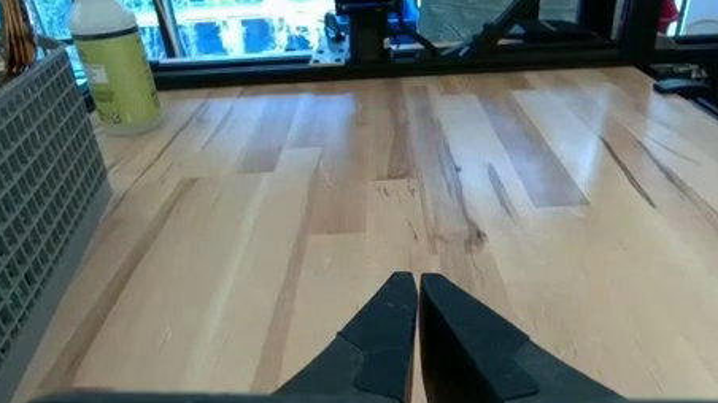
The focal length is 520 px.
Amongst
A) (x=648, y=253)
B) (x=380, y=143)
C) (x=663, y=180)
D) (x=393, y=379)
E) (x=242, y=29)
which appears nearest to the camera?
(x=393, y=379)

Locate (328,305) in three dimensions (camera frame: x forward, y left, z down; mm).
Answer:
(328, 20, 67)

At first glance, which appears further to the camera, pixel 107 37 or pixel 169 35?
pixel 169 35

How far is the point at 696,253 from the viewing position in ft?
1.125

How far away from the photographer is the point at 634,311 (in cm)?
30.2

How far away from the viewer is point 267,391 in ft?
0.897

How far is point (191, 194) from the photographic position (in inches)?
18.58

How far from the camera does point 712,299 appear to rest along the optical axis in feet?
1.002

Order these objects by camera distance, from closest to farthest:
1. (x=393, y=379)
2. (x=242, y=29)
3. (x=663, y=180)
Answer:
(x=393, y=379) → (x=663, y=180) → (x=242, y=29)

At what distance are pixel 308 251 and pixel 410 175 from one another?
13.7 cm

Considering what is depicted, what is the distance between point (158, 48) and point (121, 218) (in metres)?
3.297

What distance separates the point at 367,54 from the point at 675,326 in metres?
0.547

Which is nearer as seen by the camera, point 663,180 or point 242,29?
point 663,180

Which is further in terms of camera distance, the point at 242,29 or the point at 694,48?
the point at 242,29

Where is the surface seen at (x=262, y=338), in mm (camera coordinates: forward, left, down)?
(308, 58, 83)

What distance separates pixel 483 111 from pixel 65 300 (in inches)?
17.77

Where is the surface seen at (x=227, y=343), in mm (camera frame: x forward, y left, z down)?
(306, 79, 85)

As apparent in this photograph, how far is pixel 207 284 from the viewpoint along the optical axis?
356mm

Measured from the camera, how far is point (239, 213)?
435 mm

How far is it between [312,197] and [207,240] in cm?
9.7

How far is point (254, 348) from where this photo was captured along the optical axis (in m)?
0.302

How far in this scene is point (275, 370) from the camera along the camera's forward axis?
28.7cm

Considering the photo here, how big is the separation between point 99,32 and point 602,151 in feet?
1.741
